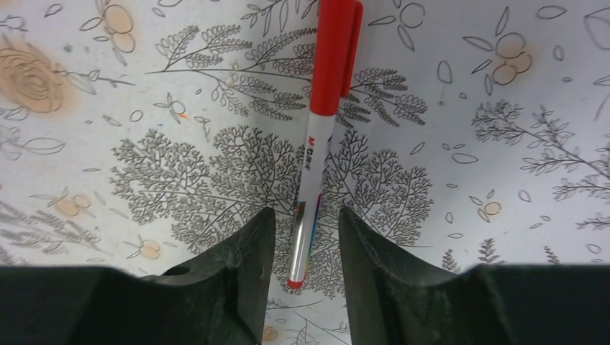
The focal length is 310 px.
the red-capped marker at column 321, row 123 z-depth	11.9 cm
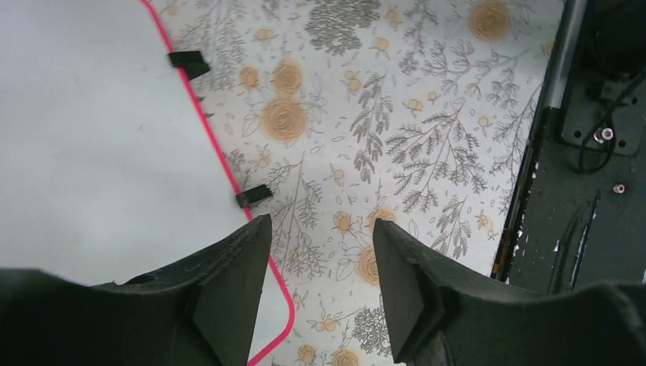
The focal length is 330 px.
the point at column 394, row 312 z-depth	10.9 cm
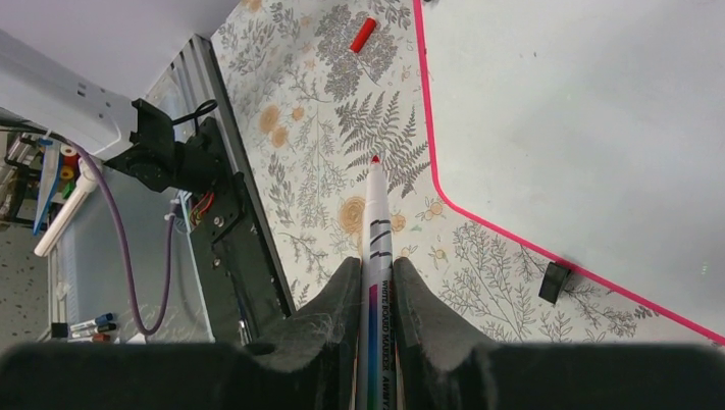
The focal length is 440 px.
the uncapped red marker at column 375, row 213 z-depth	15.3 cm
